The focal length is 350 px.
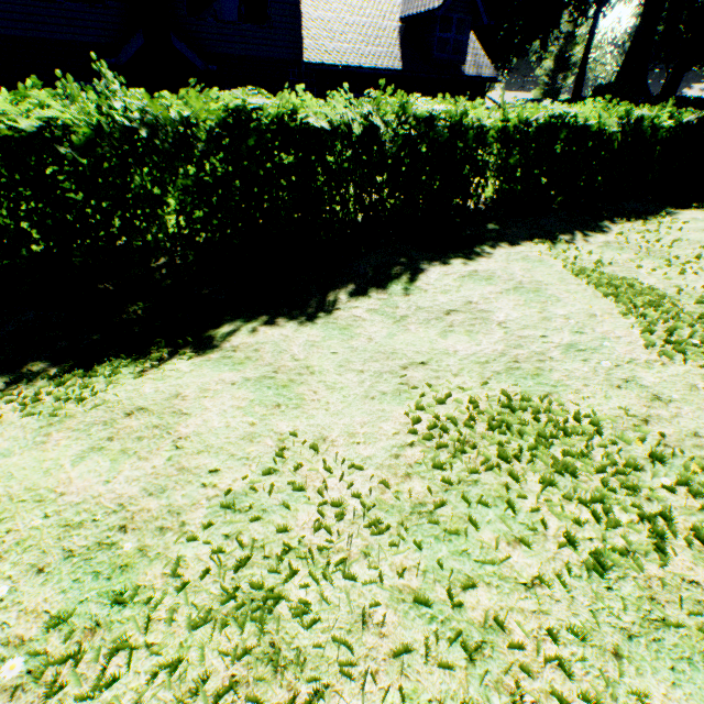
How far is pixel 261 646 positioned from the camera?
6.10 feet

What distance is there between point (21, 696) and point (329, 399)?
2599mm

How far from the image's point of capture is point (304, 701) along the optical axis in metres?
1.68

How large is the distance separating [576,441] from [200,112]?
20.0ft

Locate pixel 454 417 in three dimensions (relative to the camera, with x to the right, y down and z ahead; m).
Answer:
(0.97, 0.61, 3.31)

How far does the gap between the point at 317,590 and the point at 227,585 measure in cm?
54

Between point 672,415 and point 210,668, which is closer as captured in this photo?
point 210,668

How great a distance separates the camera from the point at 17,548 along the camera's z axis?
2307 mm

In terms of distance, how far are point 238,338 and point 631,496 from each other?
413 centimetres

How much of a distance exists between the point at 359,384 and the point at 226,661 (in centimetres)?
246

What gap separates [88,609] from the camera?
202cm

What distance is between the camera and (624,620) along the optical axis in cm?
199

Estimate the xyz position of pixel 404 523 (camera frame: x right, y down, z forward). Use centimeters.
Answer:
(37, 121, 249)

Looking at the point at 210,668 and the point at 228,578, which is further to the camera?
the point at 228,578

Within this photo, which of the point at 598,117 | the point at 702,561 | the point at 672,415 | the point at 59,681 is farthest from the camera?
the point at 598,117

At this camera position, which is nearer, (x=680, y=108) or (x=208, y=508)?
(x=208, y=508)

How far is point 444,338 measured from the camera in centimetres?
458

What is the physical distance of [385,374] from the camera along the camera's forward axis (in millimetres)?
3973

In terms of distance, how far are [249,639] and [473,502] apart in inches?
66.1

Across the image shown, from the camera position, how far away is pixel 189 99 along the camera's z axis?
4.86 metres

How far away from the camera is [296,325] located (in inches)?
186

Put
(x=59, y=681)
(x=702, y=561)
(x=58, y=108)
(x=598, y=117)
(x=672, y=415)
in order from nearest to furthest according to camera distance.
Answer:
(x=59, y=681)
(x=702, y=561)
(x=672, y=415)
(x=58, y=108)
(x=598, y=117)

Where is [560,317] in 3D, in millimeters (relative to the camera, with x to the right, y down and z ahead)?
(2778, -462, 4691)
